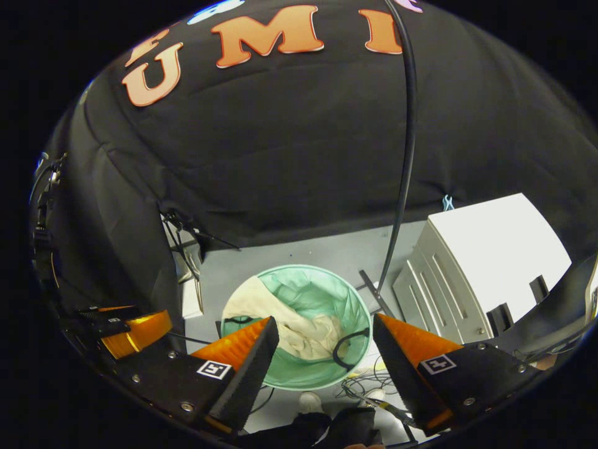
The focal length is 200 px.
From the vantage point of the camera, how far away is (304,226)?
115.8 cm

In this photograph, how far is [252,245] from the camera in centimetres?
131.0

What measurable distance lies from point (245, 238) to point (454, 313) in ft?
3.848

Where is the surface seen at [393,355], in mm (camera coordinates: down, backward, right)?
(94, -88, 57)

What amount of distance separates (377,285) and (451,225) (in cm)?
64.7

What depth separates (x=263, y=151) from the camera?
0.773 m

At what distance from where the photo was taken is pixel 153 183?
821mm

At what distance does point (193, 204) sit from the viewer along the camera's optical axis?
38.49 inches

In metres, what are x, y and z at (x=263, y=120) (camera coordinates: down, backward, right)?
(-0.453, -0.660, -0.147)

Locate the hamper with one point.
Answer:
(324,289)

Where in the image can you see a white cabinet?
[493,261]

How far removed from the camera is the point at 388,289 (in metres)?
0.964

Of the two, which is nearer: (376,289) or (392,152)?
(392,152)

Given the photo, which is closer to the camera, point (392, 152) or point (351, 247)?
point (392, 152)

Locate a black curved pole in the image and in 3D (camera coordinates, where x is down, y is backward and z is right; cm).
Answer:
(408, 156), at (-16.4, -34.5, 22.4)

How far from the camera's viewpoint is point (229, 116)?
634 mm

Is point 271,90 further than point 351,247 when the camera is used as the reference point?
No

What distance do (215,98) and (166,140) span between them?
0.313 meters

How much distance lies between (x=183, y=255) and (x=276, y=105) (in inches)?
44.77

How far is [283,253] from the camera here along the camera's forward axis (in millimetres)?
1264
